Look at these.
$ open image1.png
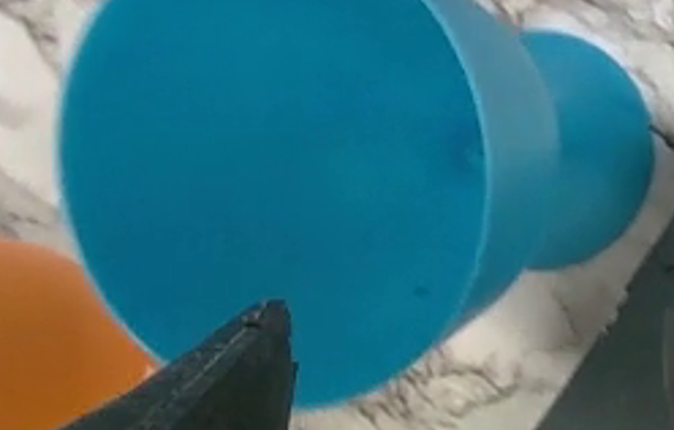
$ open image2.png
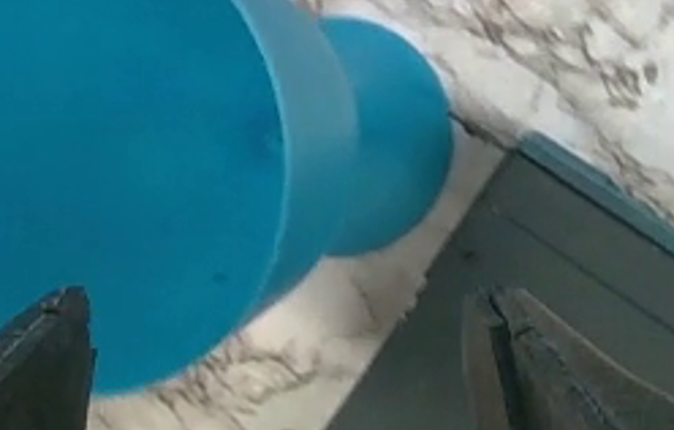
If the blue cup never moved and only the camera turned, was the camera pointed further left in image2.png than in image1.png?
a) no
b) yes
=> a) no
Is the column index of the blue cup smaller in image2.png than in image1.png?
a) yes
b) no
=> a) yes
